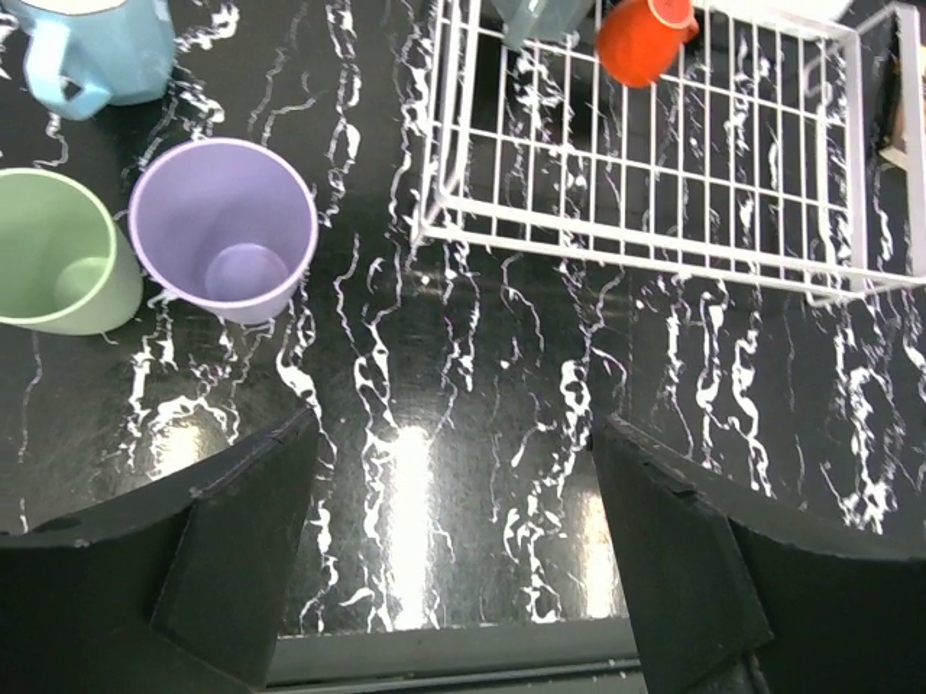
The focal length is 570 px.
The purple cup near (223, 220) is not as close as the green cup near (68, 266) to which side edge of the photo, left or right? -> Left.
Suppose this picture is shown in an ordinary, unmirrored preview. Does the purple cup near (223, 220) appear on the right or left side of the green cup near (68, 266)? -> Right.
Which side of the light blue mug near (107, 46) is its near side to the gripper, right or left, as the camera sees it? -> Right.
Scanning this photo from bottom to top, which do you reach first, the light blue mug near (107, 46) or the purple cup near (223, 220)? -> The purple cup.
